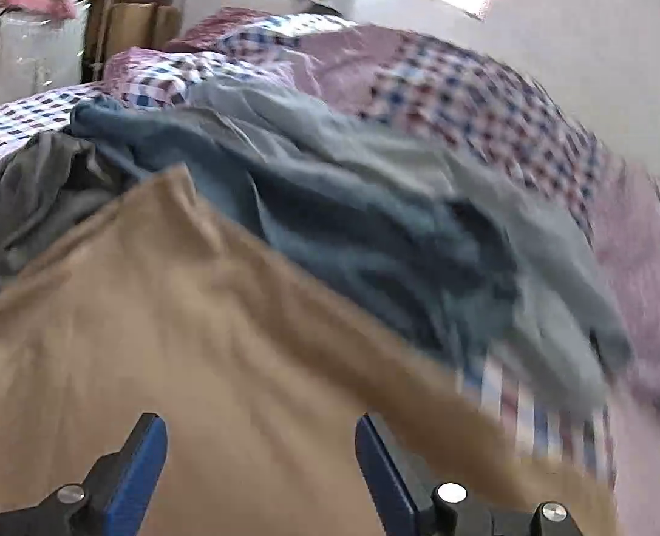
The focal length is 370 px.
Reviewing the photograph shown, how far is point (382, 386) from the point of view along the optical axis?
23.0cm

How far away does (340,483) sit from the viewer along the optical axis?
0.177 metres

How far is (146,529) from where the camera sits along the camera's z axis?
0.124 m

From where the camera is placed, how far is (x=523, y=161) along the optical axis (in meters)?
0.705

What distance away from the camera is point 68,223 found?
0.245 meters

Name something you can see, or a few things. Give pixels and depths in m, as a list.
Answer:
- checked quilt (482,96): 0.713 m

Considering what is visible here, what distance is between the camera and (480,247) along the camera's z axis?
1.413 feet

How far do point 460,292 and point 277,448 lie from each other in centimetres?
28.7

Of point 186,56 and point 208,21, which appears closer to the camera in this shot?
point 186,56

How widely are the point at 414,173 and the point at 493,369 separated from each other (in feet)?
1.163

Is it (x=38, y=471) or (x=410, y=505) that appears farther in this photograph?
(x=38, y=471)

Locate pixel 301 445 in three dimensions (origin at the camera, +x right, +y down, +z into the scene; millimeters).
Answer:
(-13, 97, 188)

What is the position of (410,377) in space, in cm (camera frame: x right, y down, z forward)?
(5.3, 6.8, 23.0)

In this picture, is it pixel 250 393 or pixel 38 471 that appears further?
pixel 250 393

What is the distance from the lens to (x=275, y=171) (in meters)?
0.372

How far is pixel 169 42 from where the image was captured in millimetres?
965

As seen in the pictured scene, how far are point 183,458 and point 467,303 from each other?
31.5cm

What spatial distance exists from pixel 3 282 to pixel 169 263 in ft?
0.449
